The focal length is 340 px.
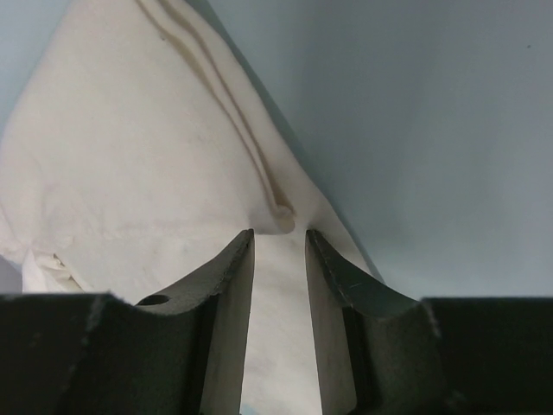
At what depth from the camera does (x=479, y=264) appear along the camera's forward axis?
121 mm

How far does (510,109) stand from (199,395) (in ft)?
0.352

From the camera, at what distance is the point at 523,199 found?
0.100 m

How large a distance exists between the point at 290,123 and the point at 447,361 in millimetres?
105

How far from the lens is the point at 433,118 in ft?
0.326

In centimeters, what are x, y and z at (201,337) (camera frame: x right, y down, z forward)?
(-1.6, 2.8, 7.1)

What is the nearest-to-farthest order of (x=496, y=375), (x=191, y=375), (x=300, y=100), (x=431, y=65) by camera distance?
1. (x=496, y=375)
2. (x=191, y=375)
3. (x=431, y=65)
4. (x=300, y=100)

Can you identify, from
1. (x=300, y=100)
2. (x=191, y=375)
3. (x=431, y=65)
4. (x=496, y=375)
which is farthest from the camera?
(x=300, y=100)

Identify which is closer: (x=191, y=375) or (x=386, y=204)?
(x=191, y=375)

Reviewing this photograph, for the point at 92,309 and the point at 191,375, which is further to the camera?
the point at 191,375

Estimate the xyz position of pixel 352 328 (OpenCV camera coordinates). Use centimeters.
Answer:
(1.6, 2.5, 6.7)

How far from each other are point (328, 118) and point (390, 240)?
0.185 feet

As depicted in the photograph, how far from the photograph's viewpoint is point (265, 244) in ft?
0.551

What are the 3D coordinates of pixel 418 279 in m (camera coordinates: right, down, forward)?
(0.062, 0.031, 0.139)

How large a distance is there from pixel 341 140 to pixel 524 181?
0.059 metres

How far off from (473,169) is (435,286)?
57 millimetres

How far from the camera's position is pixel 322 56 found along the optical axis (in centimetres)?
10.5

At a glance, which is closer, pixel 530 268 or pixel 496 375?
pixel 496 375

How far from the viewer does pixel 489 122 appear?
92mm

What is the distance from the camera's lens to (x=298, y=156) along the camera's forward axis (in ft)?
0.434

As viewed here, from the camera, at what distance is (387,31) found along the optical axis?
9.2cm

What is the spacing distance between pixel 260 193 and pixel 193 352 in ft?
0.294

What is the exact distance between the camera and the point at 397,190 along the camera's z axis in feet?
0.394
